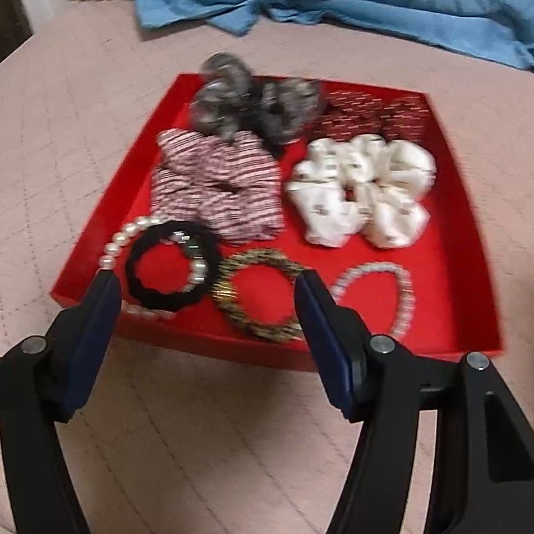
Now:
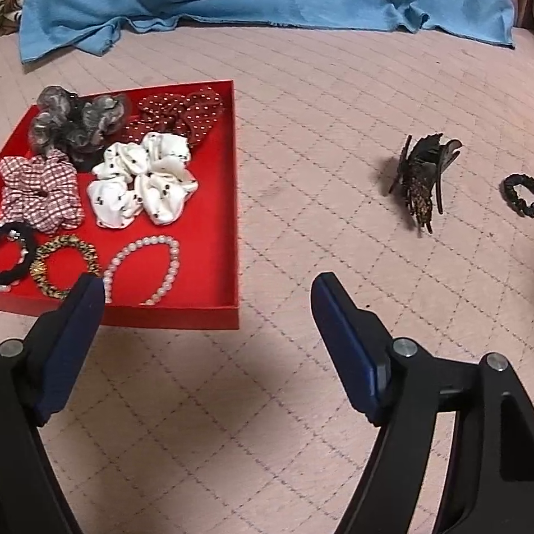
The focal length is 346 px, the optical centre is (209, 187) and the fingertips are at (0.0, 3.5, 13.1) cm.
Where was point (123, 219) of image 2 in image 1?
[341, 236]
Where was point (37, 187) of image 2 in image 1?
[222, 178]
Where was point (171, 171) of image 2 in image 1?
[410, 186]
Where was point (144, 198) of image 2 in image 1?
[376, 214]
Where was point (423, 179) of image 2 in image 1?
out of view
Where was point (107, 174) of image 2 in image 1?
[321, 177]
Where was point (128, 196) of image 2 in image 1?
[353, 209]
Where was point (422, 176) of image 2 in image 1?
out of view
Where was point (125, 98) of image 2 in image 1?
[319, 87]
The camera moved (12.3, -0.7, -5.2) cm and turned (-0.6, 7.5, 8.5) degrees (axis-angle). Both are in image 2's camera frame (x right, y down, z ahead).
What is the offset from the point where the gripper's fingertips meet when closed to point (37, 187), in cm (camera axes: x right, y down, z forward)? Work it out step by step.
In image 1: (222, 178)
Lens distortion: too large to triangulate
Estimated depth ≈ 26.4 cm
Right of the camera ≈ -14.3 cm
Down from the camera ≈ 0.0 cm
Offset = (right, down, depth) − fingertips = (-14.3, 0.0, 26.4) − (0.0, 3.5, 13.1) = (-14.3, -3.5, 13.3) cm
Between the fingers? no
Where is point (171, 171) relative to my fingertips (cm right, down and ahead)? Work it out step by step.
In image 1: (410, 186)
Lens distortion: too large to triangulate
Estimated depth ≈ 24.6 cm
Right of the camera = (x − centre x) × depth / focal length = (171 − 209) × 24.6 / 346 = -2.7 cm
Down from the camera = (y − centre y) × depth / focal length = (171 − 187) × 24.6 / 346 = -1.1 cm
Offset = (right, down, depth) − fingertips = (-2.7, -1.1, 24.6) − (0.0, 3.5, 13.1) = (-2.7, -4.6, 11.5) cm
Between the fingers? no
